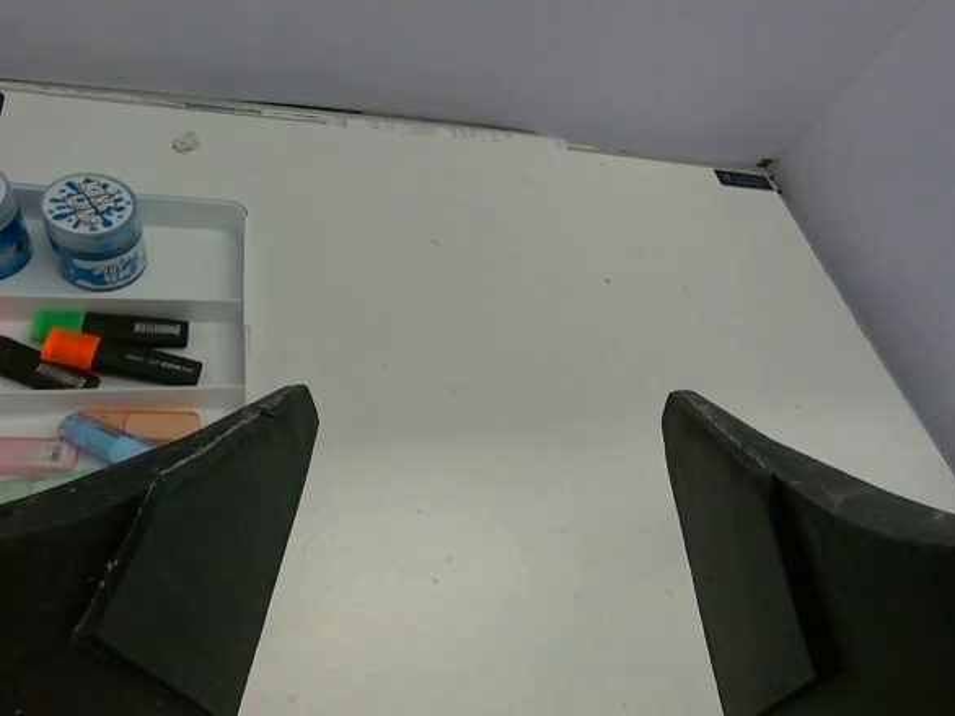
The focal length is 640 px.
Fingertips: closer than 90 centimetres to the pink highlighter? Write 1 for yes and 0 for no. 1
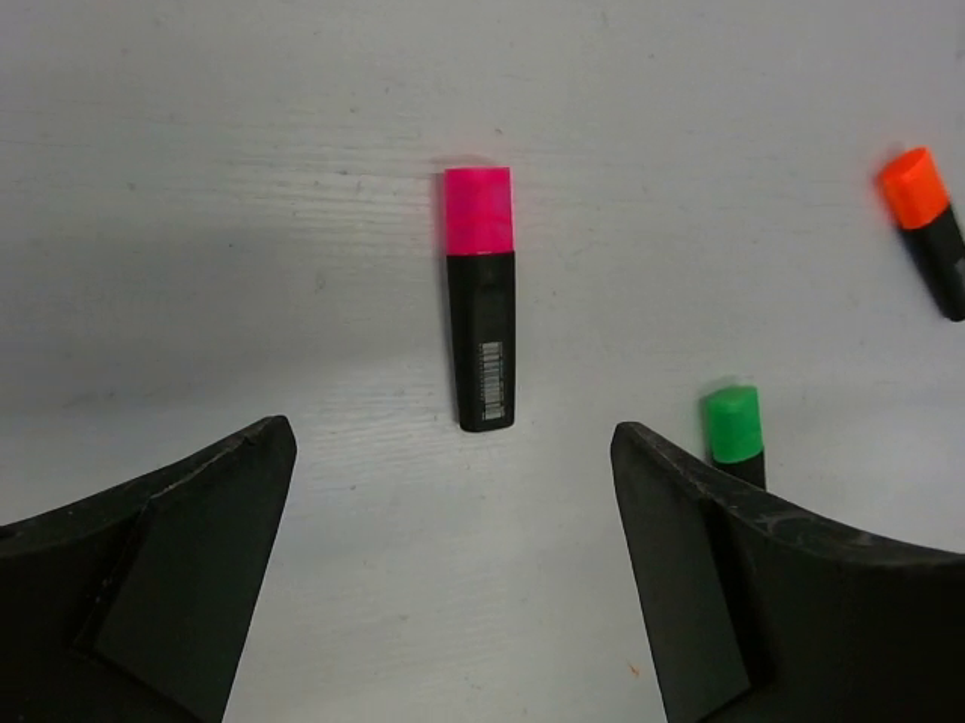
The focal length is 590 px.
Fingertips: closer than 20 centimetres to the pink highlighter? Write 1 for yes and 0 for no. 1
